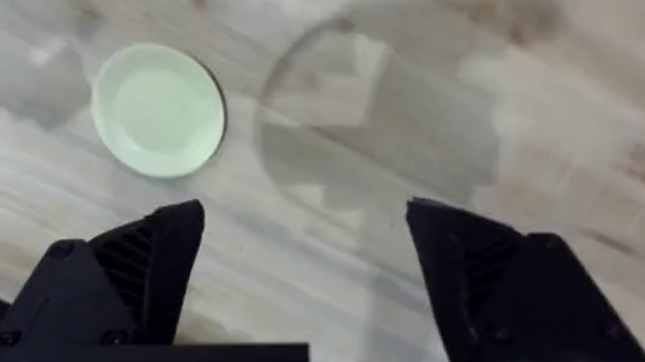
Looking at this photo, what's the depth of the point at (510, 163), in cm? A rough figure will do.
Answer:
38 centimetres
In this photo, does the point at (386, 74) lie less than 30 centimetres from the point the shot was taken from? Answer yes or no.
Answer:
No
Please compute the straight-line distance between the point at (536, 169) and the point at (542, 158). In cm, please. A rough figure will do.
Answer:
1 centimetre
